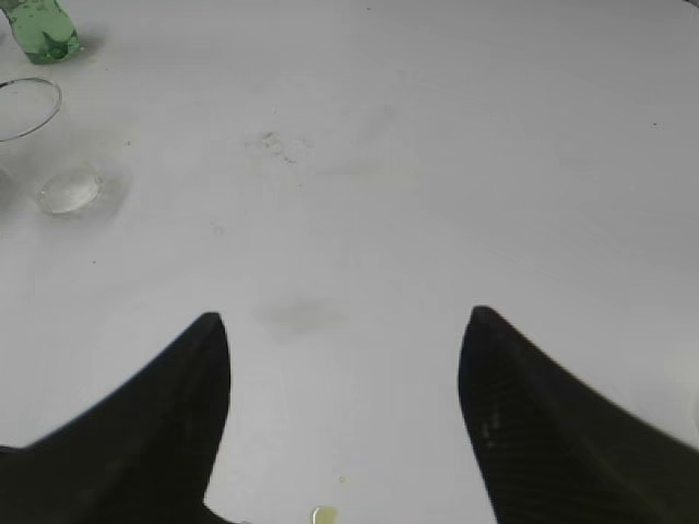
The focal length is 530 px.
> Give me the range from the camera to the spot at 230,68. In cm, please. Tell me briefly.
About 56.1 centimetres from the camera.
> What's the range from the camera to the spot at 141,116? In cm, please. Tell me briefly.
Maybe 52.2 centimetres.
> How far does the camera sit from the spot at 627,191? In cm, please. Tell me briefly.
That's 43.7 centimetres.
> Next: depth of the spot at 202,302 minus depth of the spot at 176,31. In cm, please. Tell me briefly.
I'd say -21.2 centimetres.
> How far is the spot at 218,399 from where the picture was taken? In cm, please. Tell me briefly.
Around 10.8 centimetres.
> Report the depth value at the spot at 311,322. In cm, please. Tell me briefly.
The spot at 311,322 sits about 37.9 centimetres away.
